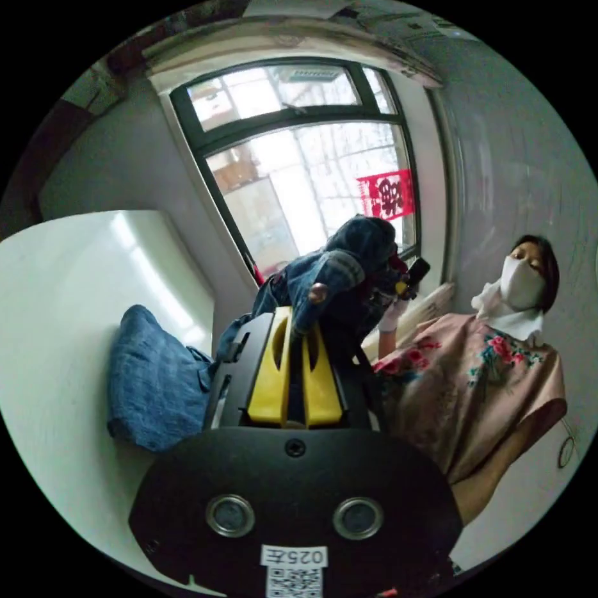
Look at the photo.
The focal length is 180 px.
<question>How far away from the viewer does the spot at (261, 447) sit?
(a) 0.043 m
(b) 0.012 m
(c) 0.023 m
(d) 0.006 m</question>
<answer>(a)</answer>
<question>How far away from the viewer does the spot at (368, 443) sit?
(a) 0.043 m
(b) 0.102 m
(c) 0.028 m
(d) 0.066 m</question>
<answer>(a)</answer>
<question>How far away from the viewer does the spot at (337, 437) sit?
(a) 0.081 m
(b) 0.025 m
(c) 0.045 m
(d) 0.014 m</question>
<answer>(c)</answer>
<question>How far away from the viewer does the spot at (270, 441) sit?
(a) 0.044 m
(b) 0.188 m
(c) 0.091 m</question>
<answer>(a)</answer>
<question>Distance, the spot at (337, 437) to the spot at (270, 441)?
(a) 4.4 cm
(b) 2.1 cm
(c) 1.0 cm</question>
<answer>(b)</answer>
